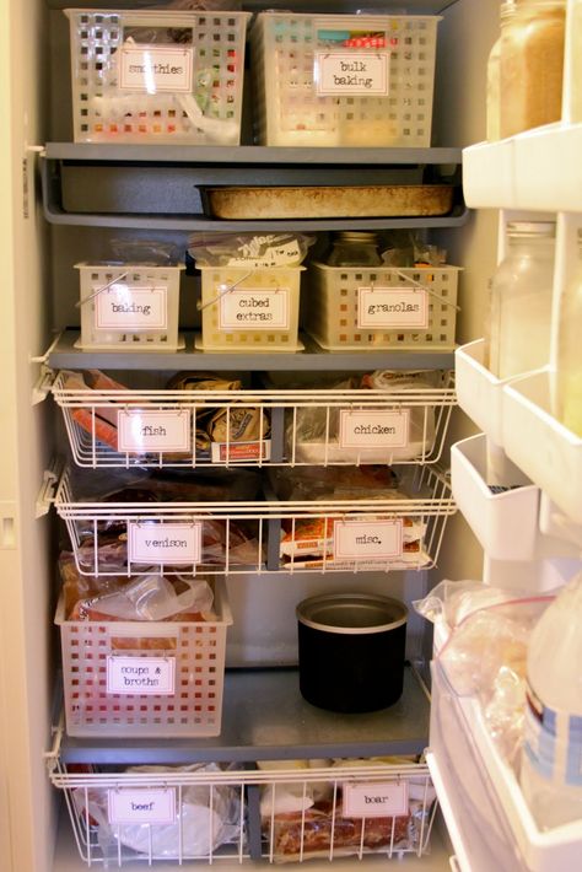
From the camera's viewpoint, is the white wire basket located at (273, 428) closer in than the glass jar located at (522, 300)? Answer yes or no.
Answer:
no
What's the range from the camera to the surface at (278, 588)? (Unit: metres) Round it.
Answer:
2.8
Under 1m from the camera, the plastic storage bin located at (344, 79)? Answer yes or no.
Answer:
no
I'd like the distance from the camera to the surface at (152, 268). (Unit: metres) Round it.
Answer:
2.4
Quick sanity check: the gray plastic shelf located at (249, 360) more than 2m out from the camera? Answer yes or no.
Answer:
yes
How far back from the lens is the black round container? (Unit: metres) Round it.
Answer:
2.6
